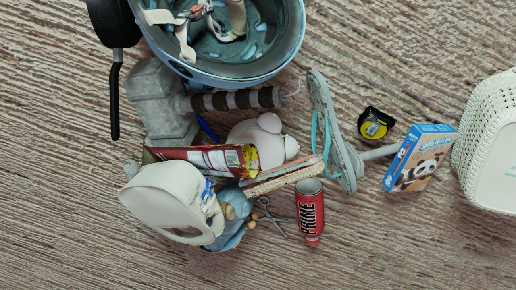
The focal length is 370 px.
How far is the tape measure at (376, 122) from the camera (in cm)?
71.7
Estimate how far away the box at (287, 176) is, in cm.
71.7
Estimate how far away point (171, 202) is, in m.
0.703
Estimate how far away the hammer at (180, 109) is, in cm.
68.5
